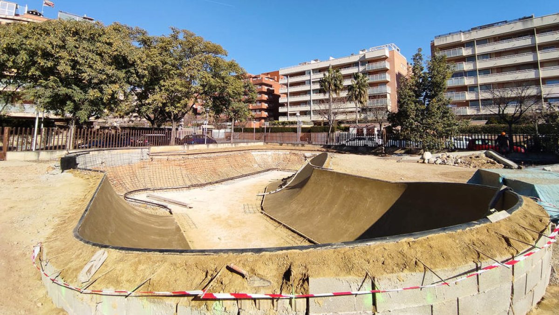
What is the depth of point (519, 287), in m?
2.766
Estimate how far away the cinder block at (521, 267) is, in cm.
278.1
